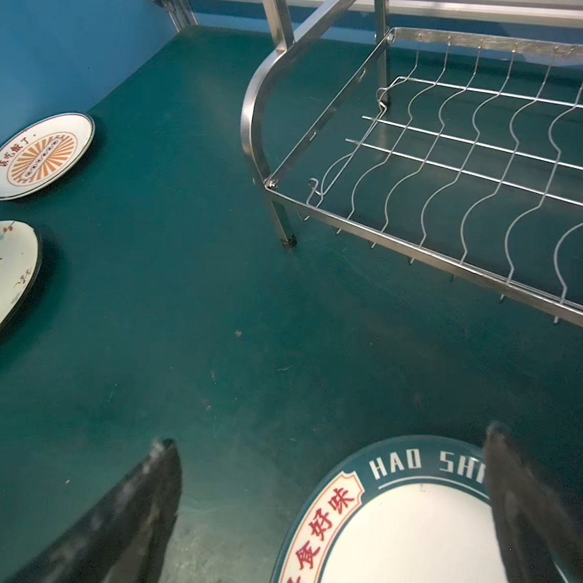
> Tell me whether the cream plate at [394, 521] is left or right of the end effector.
Right
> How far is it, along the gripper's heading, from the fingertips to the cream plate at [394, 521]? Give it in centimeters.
Around 6.3 centimeters
